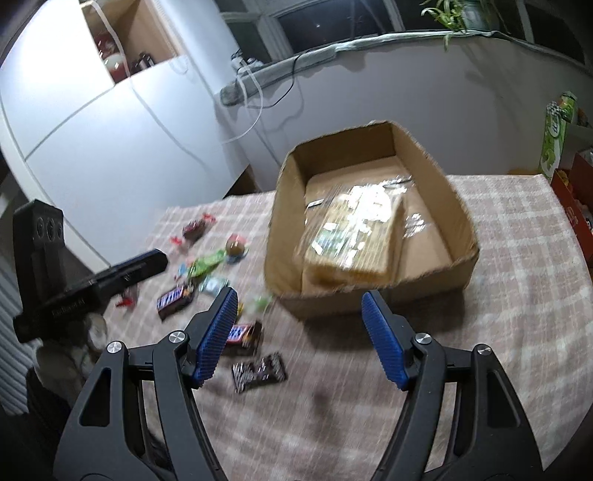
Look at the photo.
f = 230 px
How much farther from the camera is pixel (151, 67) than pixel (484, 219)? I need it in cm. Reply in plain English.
23.7 cm, approximately.

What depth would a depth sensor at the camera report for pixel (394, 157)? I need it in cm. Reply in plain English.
31.8 cm or so.

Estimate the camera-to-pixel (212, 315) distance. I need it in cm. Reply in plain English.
The depth is 8.8 cm.

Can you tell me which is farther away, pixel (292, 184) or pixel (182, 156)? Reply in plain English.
Pixel (182, 156) sits farther back.

